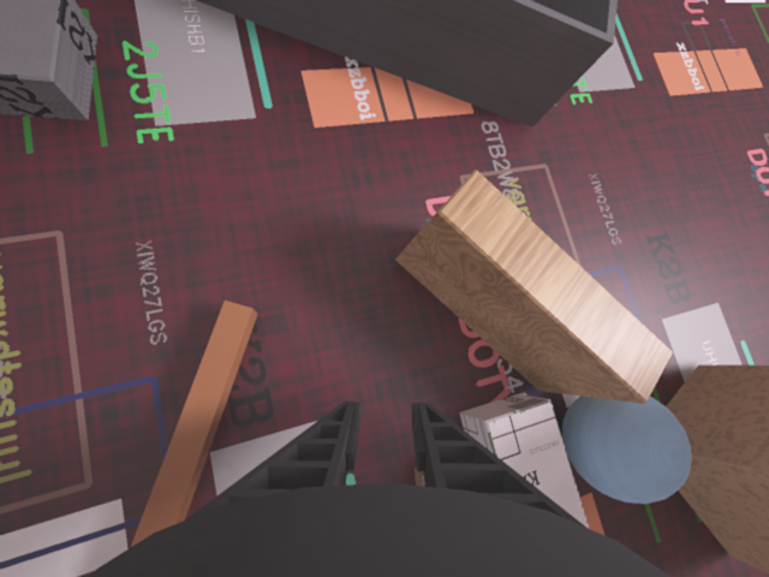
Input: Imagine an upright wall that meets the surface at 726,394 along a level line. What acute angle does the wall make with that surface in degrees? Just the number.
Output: 0
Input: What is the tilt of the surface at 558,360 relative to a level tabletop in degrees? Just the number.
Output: 90
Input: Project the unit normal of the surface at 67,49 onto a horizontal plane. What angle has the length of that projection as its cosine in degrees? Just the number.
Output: 0
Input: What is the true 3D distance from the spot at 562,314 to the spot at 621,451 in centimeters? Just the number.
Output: 5.9
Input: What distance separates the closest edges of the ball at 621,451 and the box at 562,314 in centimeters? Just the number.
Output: 0.7
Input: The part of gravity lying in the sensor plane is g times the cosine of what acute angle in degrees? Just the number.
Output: 73
